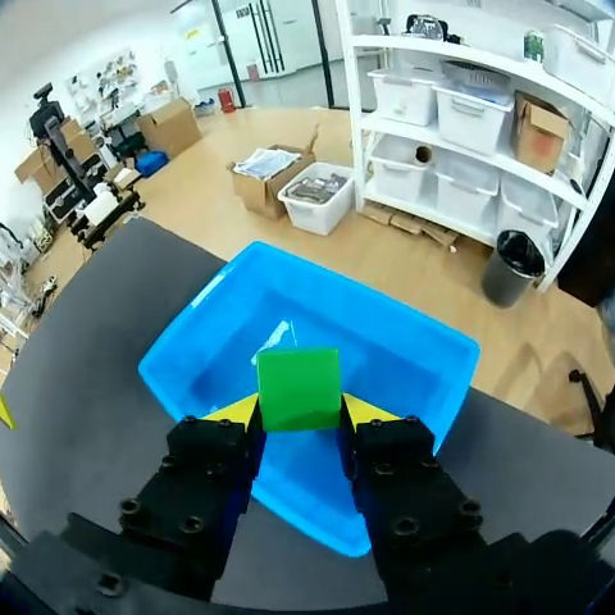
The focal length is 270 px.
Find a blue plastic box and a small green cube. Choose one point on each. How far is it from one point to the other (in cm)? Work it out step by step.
Blue plastic box: pixel (406, 364), depth ≈ 23.5 cm
Small green cube: pixel (297, 381), depth ≈ 10.1 cm
Gap across the image ≈ 9.7 cm
Depth gap = 23.5 - 10.1 = 13.4 cm
Distance = √(gap across the image² + depth gap²) = √(9.7² + 13.4²) = 16.5 cm
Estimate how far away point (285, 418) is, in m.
0.10
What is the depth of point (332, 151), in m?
1.86
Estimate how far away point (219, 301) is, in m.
0.25
